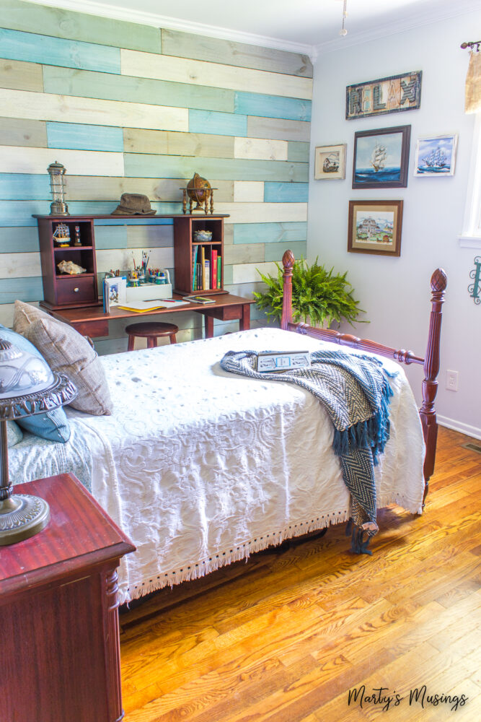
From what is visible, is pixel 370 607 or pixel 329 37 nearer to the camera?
pixel 370 607

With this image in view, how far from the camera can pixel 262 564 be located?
2287 mm

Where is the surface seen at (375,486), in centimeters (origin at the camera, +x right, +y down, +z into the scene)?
(54, 50, 231)

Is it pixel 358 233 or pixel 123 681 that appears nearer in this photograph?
pixel 123 681

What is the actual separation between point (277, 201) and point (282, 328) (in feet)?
4.87

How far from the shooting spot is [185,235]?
150 inches

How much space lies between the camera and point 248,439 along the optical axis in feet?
6.64

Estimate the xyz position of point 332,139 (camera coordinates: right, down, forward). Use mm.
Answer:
(688, -1647, 4273)

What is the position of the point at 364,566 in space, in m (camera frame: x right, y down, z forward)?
(0.49, 0.81, 2.28)

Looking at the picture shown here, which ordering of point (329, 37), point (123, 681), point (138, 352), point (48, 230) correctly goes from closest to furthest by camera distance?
point (123, 681)
point (138, 352)
point (48, 230)
point (329, 37)

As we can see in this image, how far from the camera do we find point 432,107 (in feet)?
11.6

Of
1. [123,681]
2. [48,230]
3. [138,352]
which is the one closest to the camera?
[123,681]

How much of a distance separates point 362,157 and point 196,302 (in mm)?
1591

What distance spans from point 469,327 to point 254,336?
1.42 metres

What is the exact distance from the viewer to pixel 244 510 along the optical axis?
2.05 m

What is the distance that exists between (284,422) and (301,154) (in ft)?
9.82

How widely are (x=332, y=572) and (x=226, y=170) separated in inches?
114

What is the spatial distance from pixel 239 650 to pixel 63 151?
9.45ft

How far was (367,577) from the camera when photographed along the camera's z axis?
221 centimetres

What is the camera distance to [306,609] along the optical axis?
2.04 metres

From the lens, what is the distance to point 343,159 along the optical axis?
4.18 meters

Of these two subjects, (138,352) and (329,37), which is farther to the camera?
(329,37)

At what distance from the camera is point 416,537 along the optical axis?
2463mm
